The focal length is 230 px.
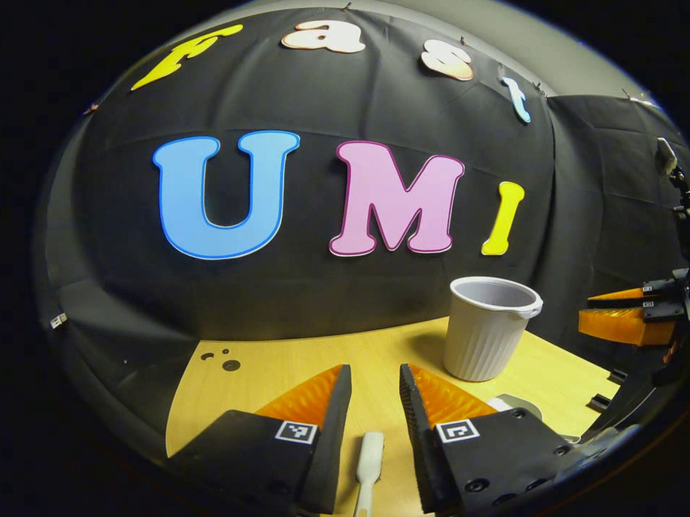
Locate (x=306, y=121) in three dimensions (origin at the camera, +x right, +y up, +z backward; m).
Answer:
(-0.081, 0.297, -0.365)

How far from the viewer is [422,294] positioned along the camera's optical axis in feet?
1.893

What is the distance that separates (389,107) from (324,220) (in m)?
0.323

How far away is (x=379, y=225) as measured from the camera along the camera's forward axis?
477mm

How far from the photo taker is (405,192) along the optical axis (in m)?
0.466

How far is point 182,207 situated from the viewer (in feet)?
1.147

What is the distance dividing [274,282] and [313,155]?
0.296 metres

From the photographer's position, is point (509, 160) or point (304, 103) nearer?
point (304, 103)

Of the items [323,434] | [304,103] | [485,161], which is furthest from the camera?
[485,161]

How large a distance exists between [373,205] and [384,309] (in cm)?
29.6

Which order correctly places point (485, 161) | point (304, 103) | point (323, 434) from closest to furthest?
point (323, 434) < point (304, 103) < point (485, 161)

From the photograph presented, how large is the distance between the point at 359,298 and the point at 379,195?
0.268 meters

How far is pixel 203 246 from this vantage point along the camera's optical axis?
0.388 m

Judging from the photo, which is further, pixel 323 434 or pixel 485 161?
pixel 485 161

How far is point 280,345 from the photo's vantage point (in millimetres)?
539

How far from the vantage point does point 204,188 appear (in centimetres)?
35.4

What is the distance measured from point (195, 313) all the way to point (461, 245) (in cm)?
69.3

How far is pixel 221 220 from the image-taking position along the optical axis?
0.385 m

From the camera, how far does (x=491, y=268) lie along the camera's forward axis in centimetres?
62.1

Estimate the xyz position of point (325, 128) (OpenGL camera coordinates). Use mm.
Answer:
(-45, 284, -379)

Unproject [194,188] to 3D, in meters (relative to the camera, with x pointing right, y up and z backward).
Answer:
(-0.287, 0.149, -0.346)

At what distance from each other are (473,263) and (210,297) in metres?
0.685
